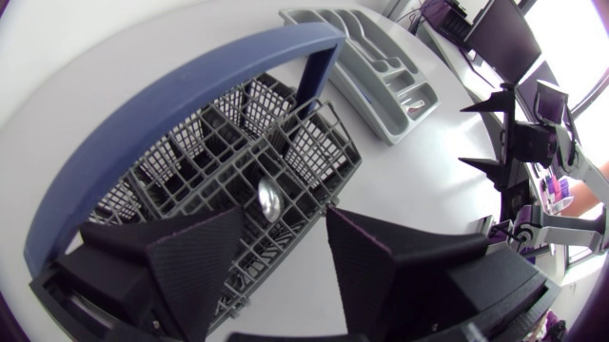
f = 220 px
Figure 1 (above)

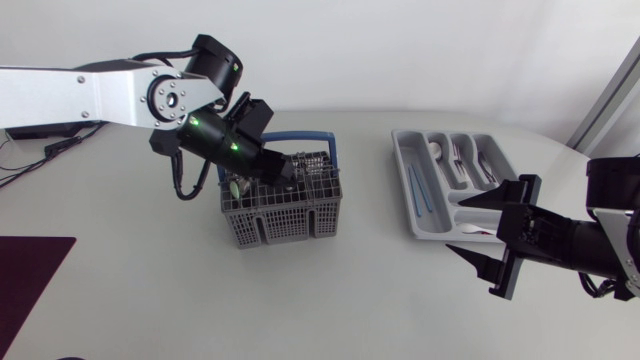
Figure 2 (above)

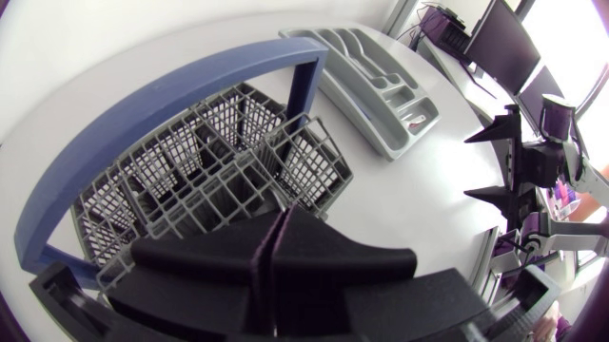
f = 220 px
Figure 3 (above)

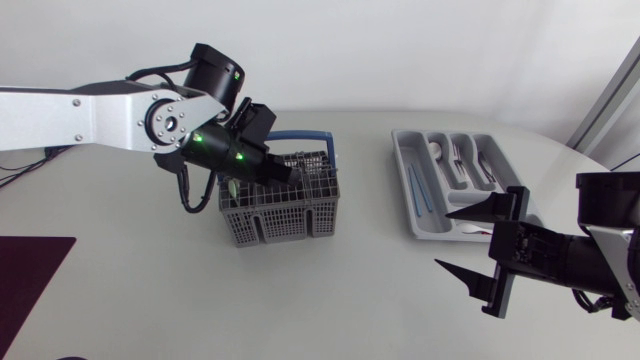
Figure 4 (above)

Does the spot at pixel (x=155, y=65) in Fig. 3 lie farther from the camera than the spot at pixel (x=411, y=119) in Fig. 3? no
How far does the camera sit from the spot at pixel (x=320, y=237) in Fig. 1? 0.267 m
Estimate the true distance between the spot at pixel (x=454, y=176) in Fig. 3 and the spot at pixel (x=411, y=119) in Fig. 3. 0.171 m
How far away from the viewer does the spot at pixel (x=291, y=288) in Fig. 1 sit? 0.228 m
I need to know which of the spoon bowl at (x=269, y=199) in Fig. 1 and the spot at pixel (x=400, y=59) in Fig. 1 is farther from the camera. the spot at pixel (x=400, y=59) in Fig. 1
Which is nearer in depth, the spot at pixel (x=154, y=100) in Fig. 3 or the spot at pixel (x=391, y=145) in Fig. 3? the spot at pixel (x=154, y=100) in Fig. 3
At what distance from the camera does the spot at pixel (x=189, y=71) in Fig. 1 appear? 0.062 m
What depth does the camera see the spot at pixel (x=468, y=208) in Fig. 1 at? 0.372 m
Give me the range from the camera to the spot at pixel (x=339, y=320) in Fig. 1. 0.220 m
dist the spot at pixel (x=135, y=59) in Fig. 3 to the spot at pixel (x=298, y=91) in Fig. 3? 0.456 m
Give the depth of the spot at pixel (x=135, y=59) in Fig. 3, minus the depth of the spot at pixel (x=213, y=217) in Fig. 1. 0.285 m
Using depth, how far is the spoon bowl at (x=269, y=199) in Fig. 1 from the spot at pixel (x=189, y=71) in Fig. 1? 0.099 m
